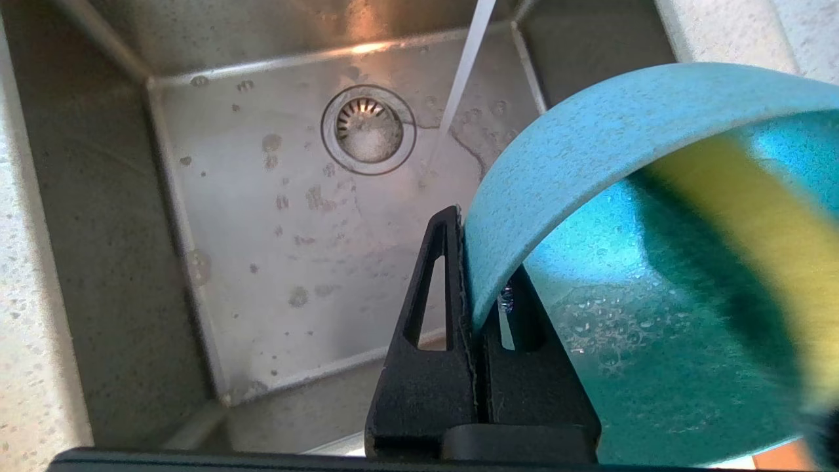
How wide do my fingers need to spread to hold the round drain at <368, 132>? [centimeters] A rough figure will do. 11 centimetres
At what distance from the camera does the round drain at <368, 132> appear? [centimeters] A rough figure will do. 52 centimetres
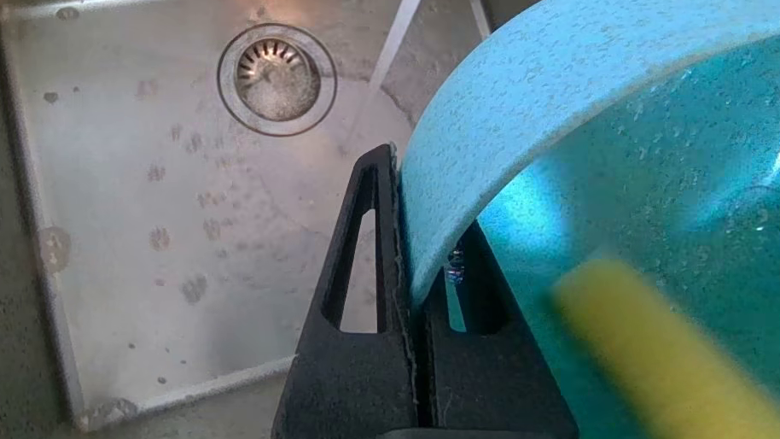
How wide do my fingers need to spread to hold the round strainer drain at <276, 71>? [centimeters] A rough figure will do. 11 centimetres
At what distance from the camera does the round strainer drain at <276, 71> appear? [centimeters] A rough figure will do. 53 centimetres
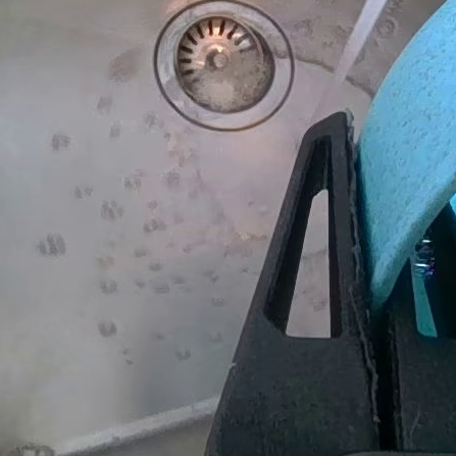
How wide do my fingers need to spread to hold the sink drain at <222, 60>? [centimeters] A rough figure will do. 11 centimetres
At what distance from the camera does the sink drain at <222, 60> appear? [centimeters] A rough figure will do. 54 centimetres
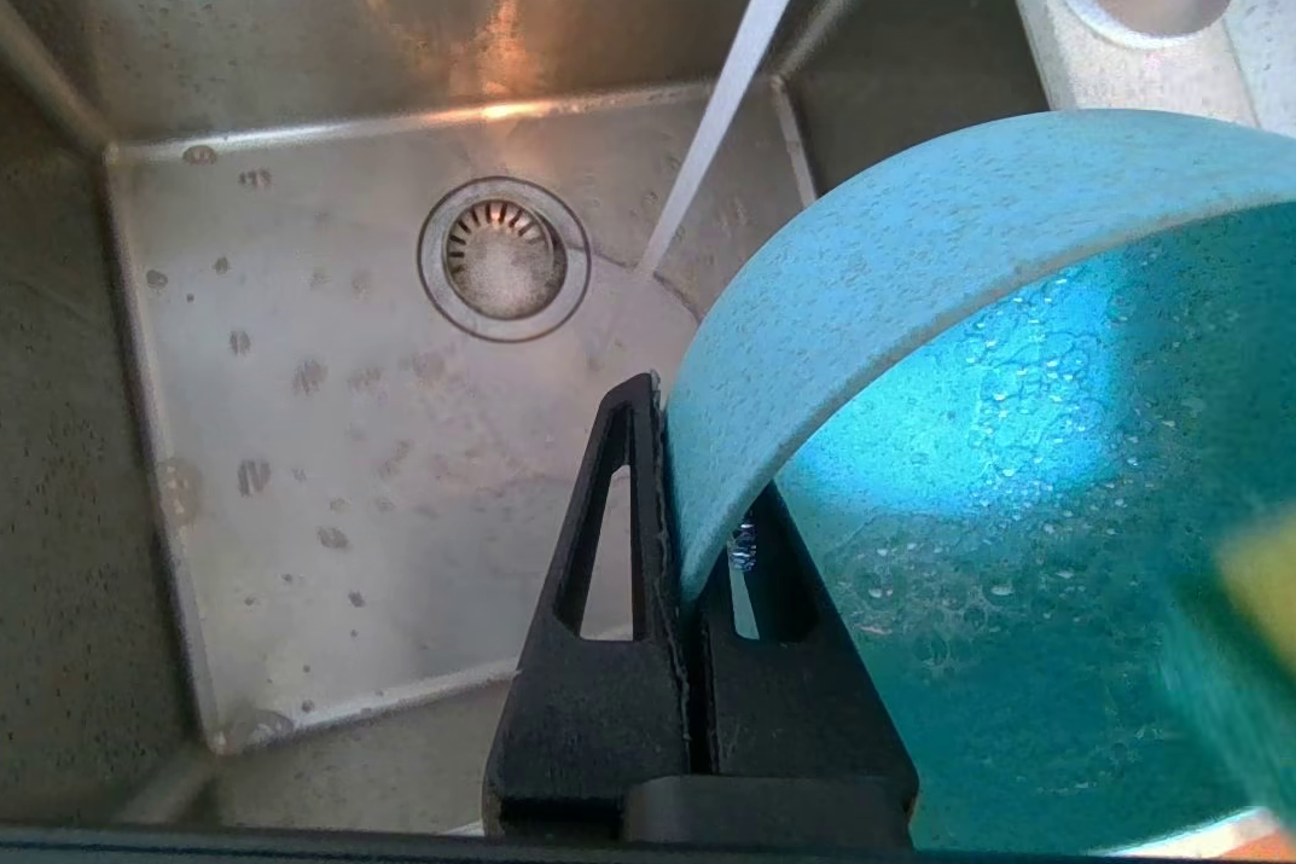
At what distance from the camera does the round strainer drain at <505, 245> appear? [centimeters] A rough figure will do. 52 centimetres
